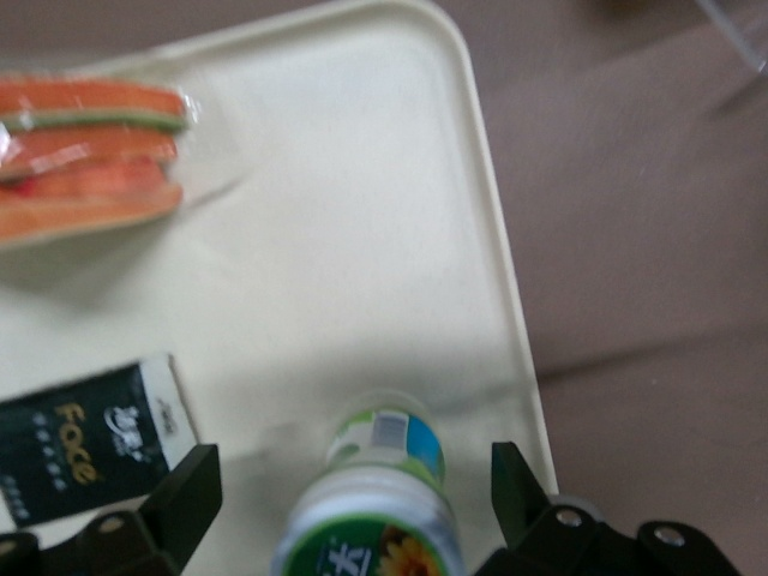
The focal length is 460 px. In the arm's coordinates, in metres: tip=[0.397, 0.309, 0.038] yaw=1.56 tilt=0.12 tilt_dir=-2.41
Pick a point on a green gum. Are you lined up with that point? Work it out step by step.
Green gum: at (377, 498)
Going straight down, the gripper lands at: (360, 447)
Gap right in the picture ≈ 0.009 m
Gap up in the picture ≈ -0.001 m
Picture right, in the arm's axes = (cos(yaw), sin(yaw)) = (cos(1.56), sin(1.56)) = (0.011, 1.000)
Picture up, in the arm's axes = (-sin(yaw), cos(yaw)) = (-1.000, 0.011)
Move = gap right × picture right + gap up × picture up = 0.009 × (0.011, 1.000) + (-0.001) × (-1.000, 0.011) = (0.001, 0.009) m
Target = tip + move = (0.397, 0.309) + (0.001, 0.009) = (0.398, 0.318) m
Distance to move = √(0.001² + 0.009²) = 0.009 m
Lined up (within 0.02 m)? 0.009 < 0.02, so yes
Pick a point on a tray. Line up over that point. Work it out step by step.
Tray: at (360, 215)
Going straight down, the gripper lands at: (360, 447)
Gap right in the picture ≈ -0.005 m
Gap up in the picture ≈ 0.083 m
Picture right, in the arm's axes = (cos(yaw), sin(yaw)) = (cos(1.56), sin(1.56)) = (0.011, 1.000)
Picture up, in the arm's axes = (-sin(yaw), cos(yaw)) = (-1.000, 0.011)
Move = gap right × picture right + gap up × picture up = -0.005 × (0.011, 1.000) + 0.083 × (-1.000, 0.011) = (-0.083, -0.004) m
Target = tip + move = (0.397, 0.309) + (-0.083, -0.004) = (0.314, 0.305) m
Distance to move = √((-0.083)² + (-0.004)²) = 0.083 m
Lined up to begin with (within 0.02 m)? 0.083 ≥ 0.02, so no
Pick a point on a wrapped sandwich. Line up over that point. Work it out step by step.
Wrapped sandwich: at (89, 156)
Going straight down, the gripper lands at: (360, 447)
Gap right in the picture ≈ -0.094 m
Gap up in the picture ≈ 0.101 m
Picture right, in the arm's axes = (cos(yaw), sin(yaw)) = (cos(1.56), sin(1.56)) = (0.011, 1.000)
Picture up, in the arm's axes = (-sin(yaw), cos(yaw)) = (-1.000, 0.011)
Move = gap right × picture right + gap up × picture up = -0.094 × (0.011, 1.000) + 0.101 × (-1.000, 0.011) = (-0.102, -0.093) m
Target = tip + move = (0.397, 0.309) + (-0.102, -0.093) = (0.295, 0.216) m
Distance to move = √((-0.102)² + (-0.093)²) = 0.138 m
Lined up to begin with (within 0.02 m)? 0.138 ≥ 0.02, so no
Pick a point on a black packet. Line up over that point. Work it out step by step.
Black packet: at (89, 439)
Going straight down, the gripper lands at: (360, 447)
Gap right in the picture ≈ -0.110 m
Gap up in the picture ≈ -0.005 m
Picture right, in the arm's axes = (cos(yaw), sin(yaw)) = (cos(1.56), sin(1.56)) = (0.011, 1.000)
Picture up, in the arm's axes = (-sin(yaw), cos(yaw)) = (-1.000, 0.011)
Move = gap right × picture right + gap up × picture up = -0.110 × (0.011, 1.000) + (-0.005) × (-1.000, 0.011) = (0.004, -0.110) m
Target = tip + move = (0.397, 0.309) + (0.004, -0.110) = (0.401, 0.199) m
Distance to move = √(0.004² + (-0.110)²) = 0.110 m
Lined up to begin with (within 0.02 m)? 0.110 ≥ 0.02, so no
